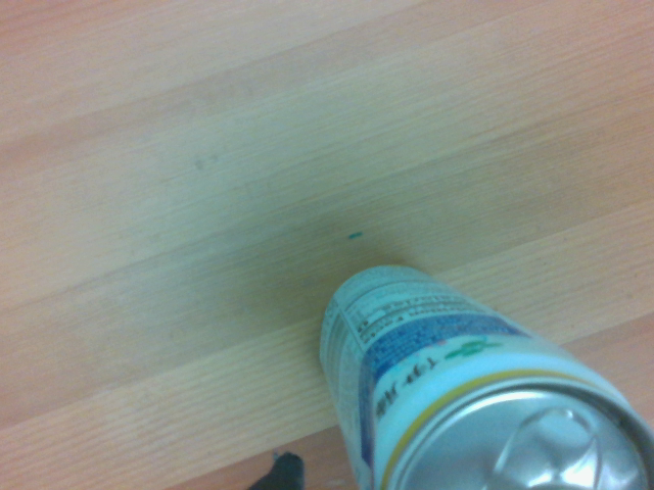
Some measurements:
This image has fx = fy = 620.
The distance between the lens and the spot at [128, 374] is 21.8cm.
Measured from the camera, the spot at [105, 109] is 21.4cm away.
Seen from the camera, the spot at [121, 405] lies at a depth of 21.8cm.
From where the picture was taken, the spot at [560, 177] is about 22.9cm away.
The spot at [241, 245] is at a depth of 22.0cm.
